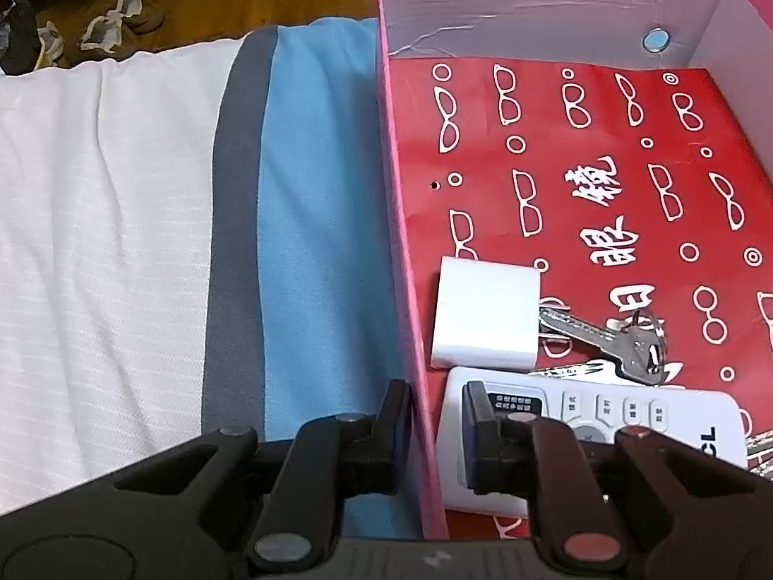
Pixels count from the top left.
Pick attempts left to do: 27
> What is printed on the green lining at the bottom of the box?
The lining is red, with white glasses drawings, circles and characters.
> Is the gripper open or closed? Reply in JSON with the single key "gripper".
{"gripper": "open"}
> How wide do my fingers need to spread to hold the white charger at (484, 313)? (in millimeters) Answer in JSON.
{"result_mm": 42}
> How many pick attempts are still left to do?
There are 27 pick attempts left to do.
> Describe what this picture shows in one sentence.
A black gripper reaches over the edge of a pink-sided box holding a white remote control, keys and a white block-shaped item, next to white, grey and blue fabric.
